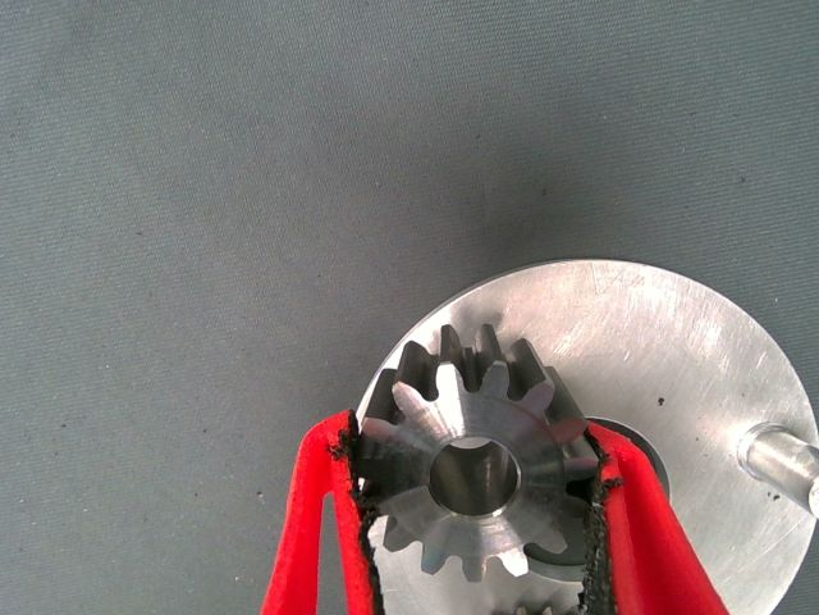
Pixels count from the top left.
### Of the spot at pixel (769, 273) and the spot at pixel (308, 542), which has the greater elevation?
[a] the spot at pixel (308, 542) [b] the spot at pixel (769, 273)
[a]

